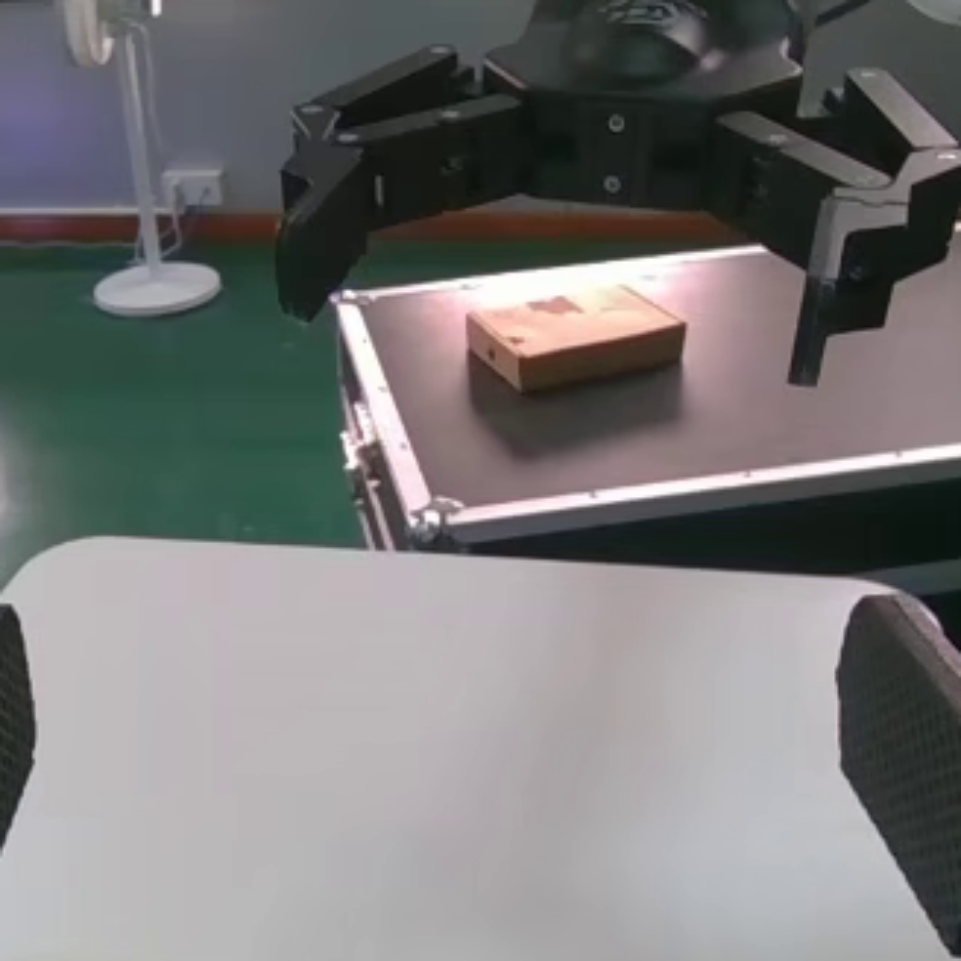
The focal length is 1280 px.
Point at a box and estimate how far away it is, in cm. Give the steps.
Pixel: (578, 338)
Opposite edges: (475, 354), (680, 322)
Size in the image = sqrt((680 - 475)^2 + (354 - 322)^2) = 207 px
Actual size: about 25.9 cm
Depth = focal length * actual size / size in the image = 1280 * 25.9 / 207 = 160.2 cm
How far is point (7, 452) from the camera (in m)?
2.531
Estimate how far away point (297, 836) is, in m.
0.638
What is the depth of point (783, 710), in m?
0.731
